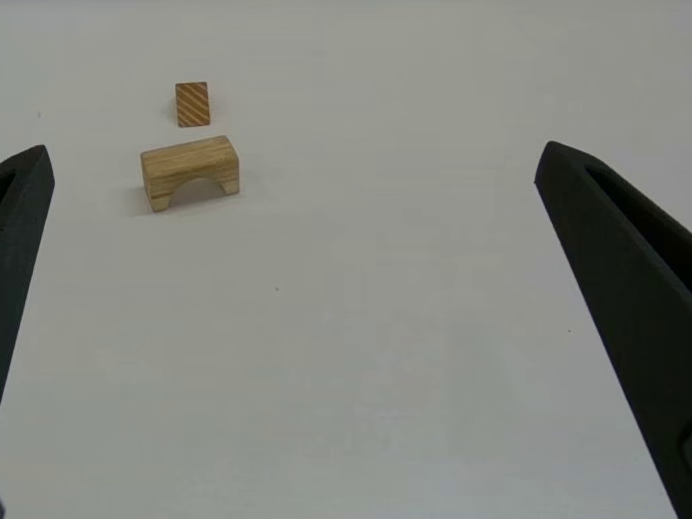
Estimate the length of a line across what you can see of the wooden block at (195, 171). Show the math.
Real size ~ 6.1 cm
Edges: (144, 183), (238, 161)
Size in pixels = sqrt((238 - 144)**2 + (183 - 161)**2) = 97 px
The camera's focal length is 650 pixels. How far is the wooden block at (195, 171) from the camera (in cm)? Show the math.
Distance from the camera = focal length * real size / size in pixels = 650 * 6.1 / 97 = 40.9 cm
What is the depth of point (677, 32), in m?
0.619
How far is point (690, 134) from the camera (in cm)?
49.3
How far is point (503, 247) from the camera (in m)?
0.402
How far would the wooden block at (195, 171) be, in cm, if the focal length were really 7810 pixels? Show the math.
Distance from the camera = focal length * real size / size in pixels = 7810 * 6.1 / 97 = 491.1 cm
